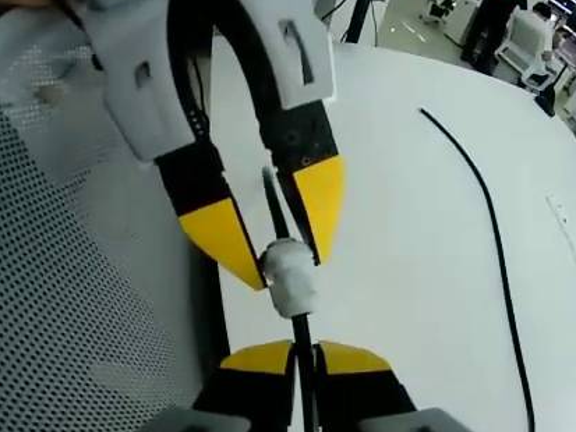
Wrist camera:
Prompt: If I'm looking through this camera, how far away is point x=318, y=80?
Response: 9.8 centimeters

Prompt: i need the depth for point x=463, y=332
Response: 24.4 centimeters

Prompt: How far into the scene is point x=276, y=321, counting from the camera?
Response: 23.4 centimeters

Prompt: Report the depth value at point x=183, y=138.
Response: 9.0 centimeters

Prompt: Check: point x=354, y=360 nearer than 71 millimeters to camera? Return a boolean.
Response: False

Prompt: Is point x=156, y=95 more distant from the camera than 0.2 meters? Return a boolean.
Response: False

